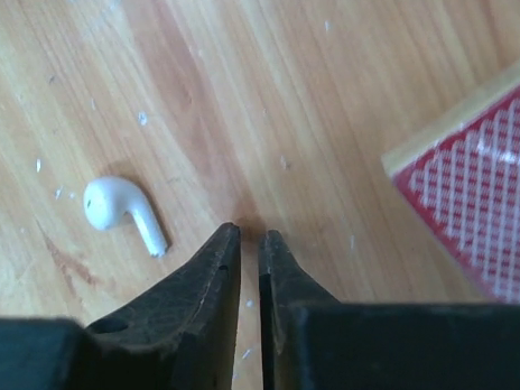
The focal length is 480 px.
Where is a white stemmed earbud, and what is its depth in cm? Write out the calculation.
Position in the image: (115, 197)
Edges: (86, 191), (160, 228)
Span in pixels = √((160 - 86)² + (228 - 191)²) = 83 px
True span ≈ 2.5 cm
Distance = focal length · true span / span in pixels = 480 · 2.5 / 83 = 14.5 cm
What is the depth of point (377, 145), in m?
0.14
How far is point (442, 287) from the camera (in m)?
0.15
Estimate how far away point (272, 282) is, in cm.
9.7
